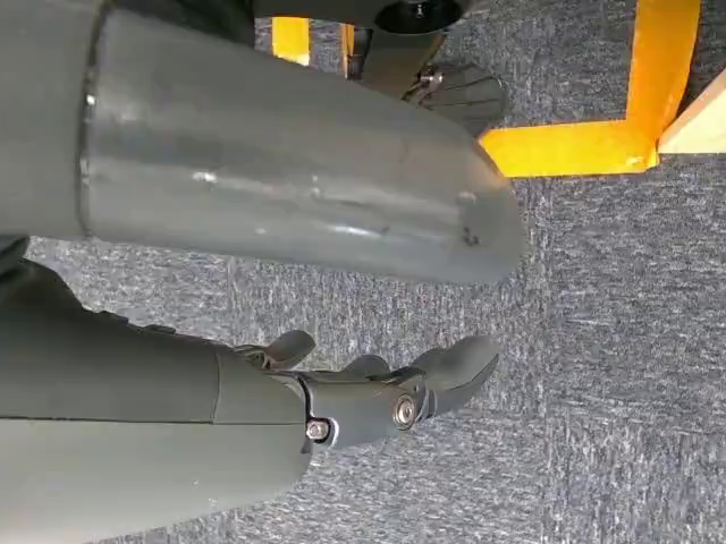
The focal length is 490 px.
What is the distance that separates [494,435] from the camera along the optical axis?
0.678 meters

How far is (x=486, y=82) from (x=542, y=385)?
15.77 inches

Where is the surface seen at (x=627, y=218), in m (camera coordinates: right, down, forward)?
(0.317, -0.064, 0.584)

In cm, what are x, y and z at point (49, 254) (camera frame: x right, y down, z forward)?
(-63.1, -3.5, 98.1)

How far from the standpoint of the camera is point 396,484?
2.447 ft

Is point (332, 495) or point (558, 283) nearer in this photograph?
point (558, 283)

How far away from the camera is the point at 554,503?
2.151 ft

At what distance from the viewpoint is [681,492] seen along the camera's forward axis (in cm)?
59.4

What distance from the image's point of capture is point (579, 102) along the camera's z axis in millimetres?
592

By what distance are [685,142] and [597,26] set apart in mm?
185

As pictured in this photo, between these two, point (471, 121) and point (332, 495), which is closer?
point (471, 121)

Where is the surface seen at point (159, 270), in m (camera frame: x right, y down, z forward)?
(-0.364, -0.003, 0.877)

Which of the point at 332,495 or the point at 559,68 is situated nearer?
the point at 559,68

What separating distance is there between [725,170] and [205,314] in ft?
2.507

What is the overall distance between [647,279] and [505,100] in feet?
0.918

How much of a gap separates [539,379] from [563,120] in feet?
1.087

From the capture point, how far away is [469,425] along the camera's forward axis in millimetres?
691

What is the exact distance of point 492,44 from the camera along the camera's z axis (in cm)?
62.3

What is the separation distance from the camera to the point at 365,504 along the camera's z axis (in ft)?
2.523

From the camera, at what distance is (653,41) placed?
1.816 feet

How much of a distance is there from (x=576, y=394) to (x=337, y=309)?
0.352 m
